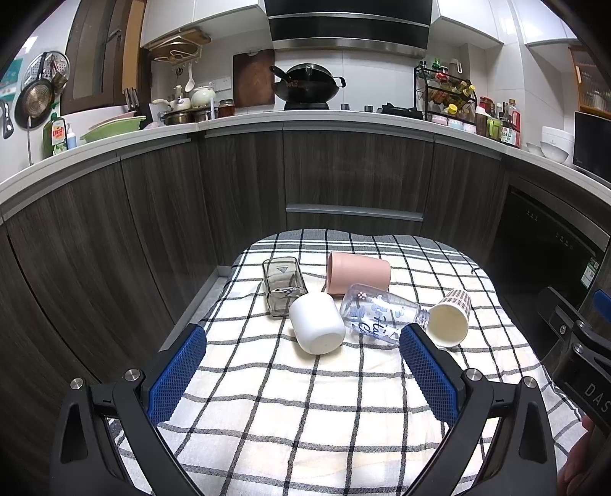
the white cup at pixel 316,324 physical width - 62mm.
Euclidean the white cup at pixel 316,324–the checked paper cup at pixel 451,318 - 196mm.
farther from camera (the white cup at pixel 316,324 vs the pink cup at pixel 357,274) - The pink cup.
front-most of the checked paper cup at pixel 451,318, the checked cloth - The checked cloth.
